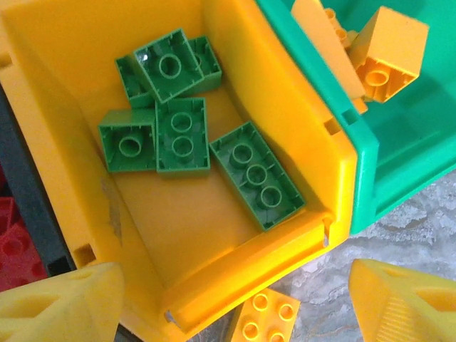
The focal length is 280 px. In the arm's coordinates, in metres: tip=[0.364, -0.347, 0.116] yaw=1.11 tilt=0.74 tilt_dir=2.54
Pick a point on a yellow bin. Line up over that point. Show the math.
Yellow bin: at (190, 251)
Going straight down, the gripper lands at: (223, 269)
Error right in the image ≈ -0.018 m
Error up in the image ≈ 0.009 m
Image right, in the arm's axes = (cos(yaw), sin(yaw)) = (cos(1.11), sin(1.11)) = (0.445, 0.896)
Image up, in the arm's axes = (-sin(yaw), cos(yaw)) = (-0.896, 0.445)
Move = error right * image right + error up * image up = -0.018 * (0.445, 0.896) + 0.009 * (-0.896, 0.445) = (-0.016, -0.012) m
Goal = tip + move = (0.364, -0.347) + (-0.016, -0.012) = (0.348, -0.359) m
Distance to move = sqrt((-0.016)^2 + (-0.012)^2) = 0.02000 m
Lined up to begin with (within 0.02 m)? 0.02000 >= 0.02, so no
